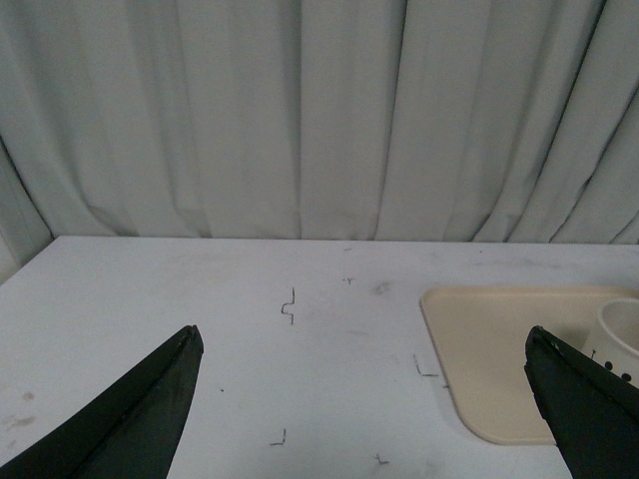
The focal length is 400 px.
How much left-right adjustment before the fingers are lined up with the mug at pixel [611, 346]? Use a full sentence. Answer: Laterally, the mug at pixel [611, 346] lies away from the gripper tips by 25.0 cm right.
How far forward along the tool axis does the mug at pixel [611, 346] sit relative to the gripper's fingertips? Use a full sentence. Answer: The axial distance from the jaws to the mug at pixel [611, 346] is 18.0 cm.
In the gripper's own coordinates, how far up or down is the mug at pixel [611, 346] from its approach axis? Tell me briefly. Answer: You'd move 18.3 cm down.
